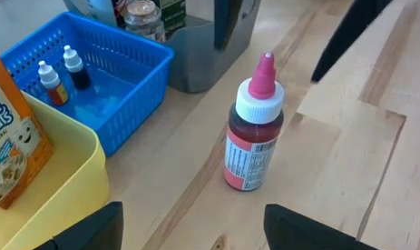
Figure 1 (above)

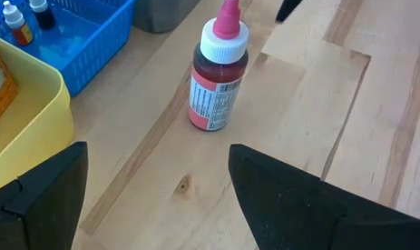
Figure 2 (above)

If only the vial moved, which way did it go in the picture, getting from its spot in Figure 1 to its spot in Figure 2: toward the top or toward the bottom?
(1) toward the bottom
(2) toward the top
(2) toward the top

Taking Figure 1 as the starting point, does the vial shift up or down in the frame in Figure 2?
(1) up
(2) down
(1) up

